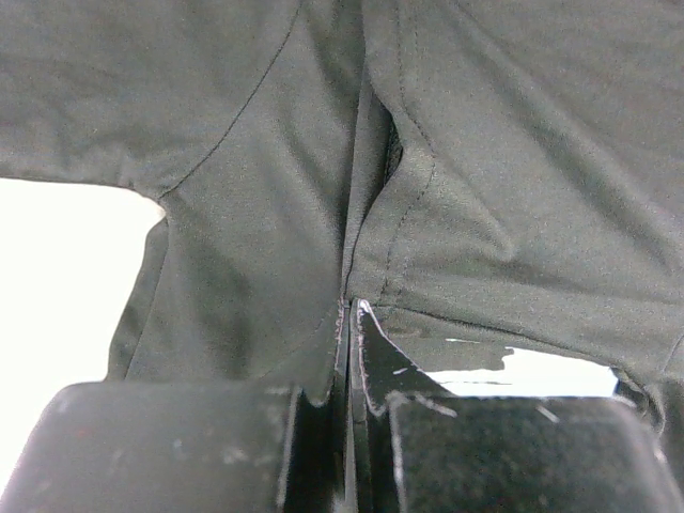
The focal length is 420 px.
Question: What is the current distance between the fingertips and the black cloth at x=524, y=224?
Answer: Around 7.7 cm

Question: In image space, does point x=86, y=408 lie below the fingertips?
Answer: Yes

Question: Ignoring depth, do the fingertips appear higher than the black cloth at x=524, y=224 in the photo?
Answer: No

